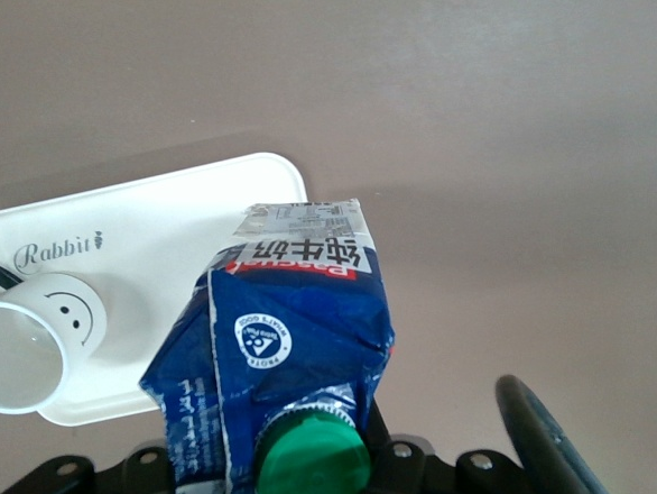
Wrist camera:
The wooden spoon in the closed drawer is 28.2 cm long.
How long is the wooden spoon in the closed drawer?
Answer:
The wooden spoon in the closed drawer is 28.2 cm long.
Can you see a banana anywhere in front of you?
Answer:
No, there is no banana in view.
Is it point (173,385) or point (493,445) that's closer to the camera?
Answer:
Point (173,385).
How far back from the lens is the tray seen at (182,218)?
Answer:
38.6 centimetres.
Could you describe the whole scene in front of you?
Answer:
A dented blue carton with a green cap is close to the camera, near dark gripper parts along the bottom edge. Behind it to the left is a white tray with the word Rabbit on it, and a white cup with a smiley face lies on its side there. The surface around them is a plain greyish brown.
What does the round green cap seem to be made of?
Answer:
Plastic
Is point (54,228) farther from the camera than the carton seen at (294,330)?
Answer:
Yes.
